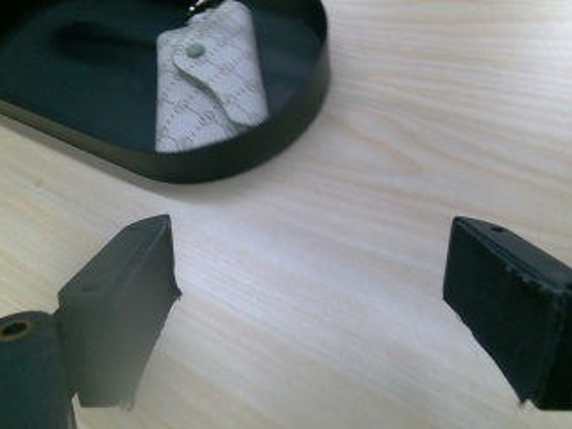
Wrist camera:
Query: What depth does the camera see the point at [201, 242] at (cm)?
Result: Roughly 19.5 cm.
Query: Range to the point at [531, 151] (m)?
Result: Roughly 0.189 m.
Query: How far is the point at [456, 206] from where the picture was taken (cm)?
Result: Roughly 18.2 cm.
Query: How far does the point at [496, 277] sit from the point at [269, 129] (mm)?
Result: Roughly 135 mm.
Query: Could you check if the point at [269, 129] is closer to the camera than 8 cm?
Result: No.
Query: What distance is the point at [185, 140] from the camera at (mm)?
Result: Roughly 201 mm.
